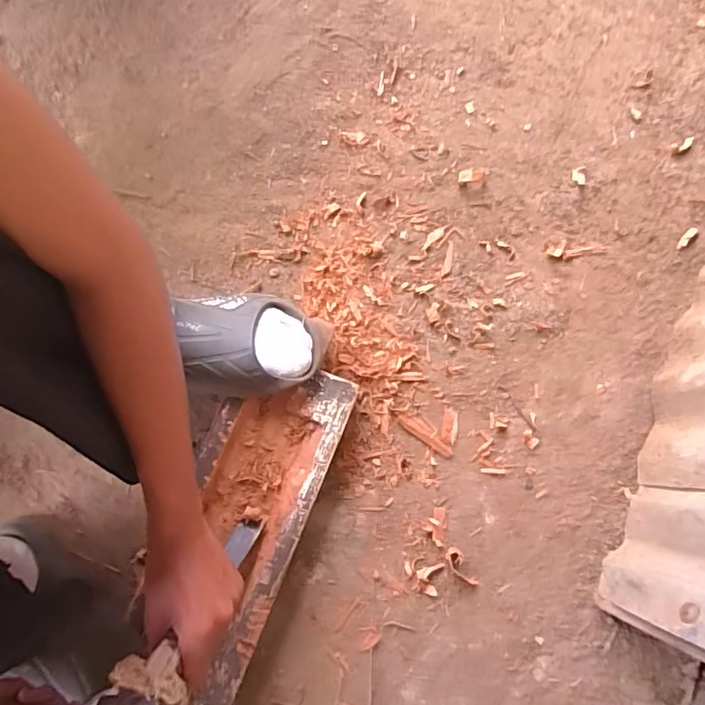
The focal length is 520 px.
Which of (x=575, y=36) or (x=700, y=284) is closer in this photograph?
(x=700, y=284)

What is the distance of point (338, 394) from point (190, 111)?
1.455 feet

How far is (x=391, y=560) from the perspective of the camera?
60.5 cm

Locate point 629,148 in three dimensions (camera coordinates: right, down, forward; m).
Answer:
(0.372, -0.276, 0.733)

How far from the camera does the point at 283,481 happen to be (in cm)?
58.0

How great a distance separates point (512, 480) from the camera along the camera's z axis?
638 mm

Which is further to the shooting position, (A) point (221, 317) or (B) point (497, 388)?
(B) point (497, 388)

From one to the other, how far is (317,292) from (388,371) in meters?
0.136

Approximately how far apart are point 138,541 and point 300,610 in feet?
0.660

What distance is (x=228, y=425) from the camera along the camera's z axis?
1.848 ft

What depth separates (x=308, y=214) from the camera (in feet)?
2.277

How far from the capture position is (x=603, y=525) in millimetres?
635

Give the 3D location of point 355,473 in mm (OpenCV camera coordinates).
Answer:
(1, 143, 626)

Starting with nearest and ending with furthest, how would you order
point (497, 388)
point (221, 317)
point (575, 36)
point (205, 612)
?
point (205, 612)
point (221, 317)
point (497, 388)
point (575, 36)

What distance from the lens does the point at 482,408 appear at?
2.148 feet

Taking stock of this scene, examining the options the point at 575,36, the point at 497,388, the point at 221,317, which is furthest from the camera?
the point at 575,36

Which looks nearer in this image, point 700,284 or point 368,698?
point 368,698

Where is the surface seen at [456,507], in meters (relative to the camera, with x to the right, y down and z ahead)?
(0.120, 0.181, 0.626)

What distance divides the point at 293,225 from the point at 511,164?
306mm

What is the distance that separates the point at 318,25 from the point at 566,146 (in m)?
0.384

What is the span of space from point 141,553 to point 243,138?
21.23 inches

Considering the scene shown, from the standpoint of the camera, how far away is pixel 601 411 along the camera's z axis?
660mm

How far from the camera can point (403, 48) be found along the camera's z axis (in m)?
0.748
